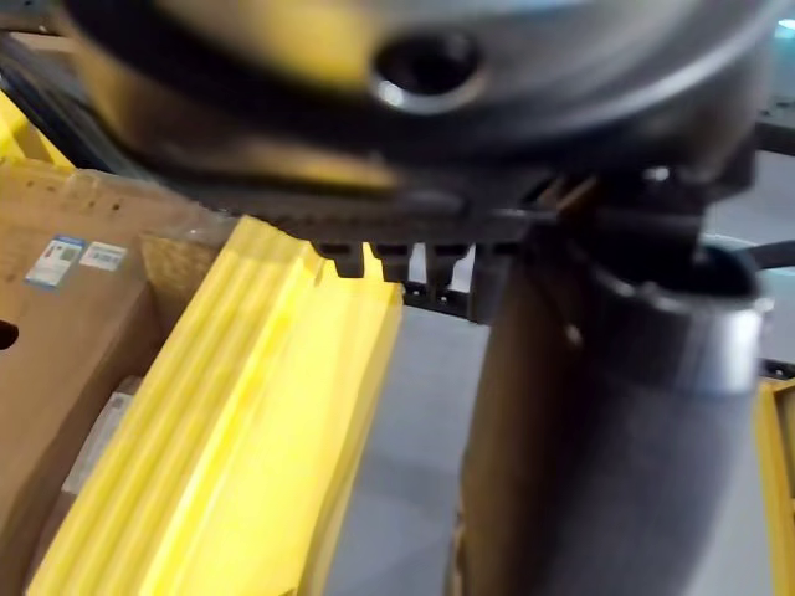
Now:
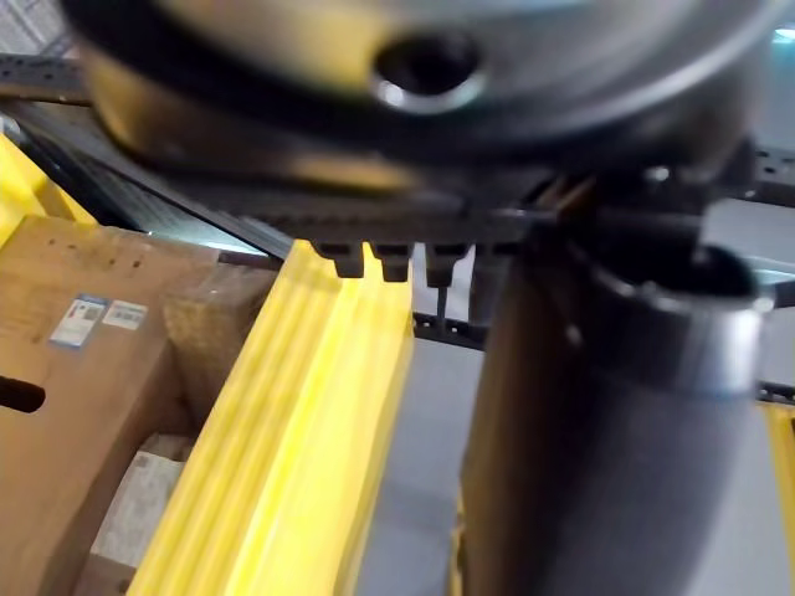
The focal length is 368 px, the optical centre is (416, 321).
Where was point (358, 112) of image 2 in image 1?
on the gripper
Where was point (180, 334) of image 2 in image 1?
[160, 276]
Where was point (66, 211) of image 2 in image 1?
[45, 154]
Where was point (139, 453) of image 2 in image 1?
[115, 394]
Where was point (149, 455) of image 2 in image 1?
[125, 396]
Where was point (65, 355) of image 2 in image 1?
[40, 294]
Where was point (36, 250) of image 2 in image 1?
[14, 191]
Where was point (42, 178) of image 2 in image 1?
[22, 120]
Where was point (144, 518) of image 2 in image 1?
hidden
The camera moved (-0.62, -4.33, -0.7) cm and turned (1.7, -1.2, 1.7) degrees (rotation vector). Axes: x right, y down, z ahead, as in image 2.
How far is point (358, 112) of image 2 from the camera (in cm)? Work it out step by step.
Same point in image 1: it moves with the camera, so can't triangulate
Estimated depth ≈ 4.2 cm
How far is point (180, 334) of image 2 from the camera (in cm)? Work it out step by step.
Same point in image 1: (160, 276)
Lens distortion: small
Corrected for the turn = (160, 276) rotated by (-1.7, 1.2, -1.7) degrees = (171, 295)
Shift in y = 295 − 334 = -39 px
Pixels from centre = 295 − 321 = -26 px
Depth = (focal length × move down − pixels from centre × move ahead) / shift = (368 × (-4.33) − (-26) × (-0.7)) / (-39) = (-1593.44 − 18.2) / (-39) = -1611.64 / (-39) = 41.3 cm
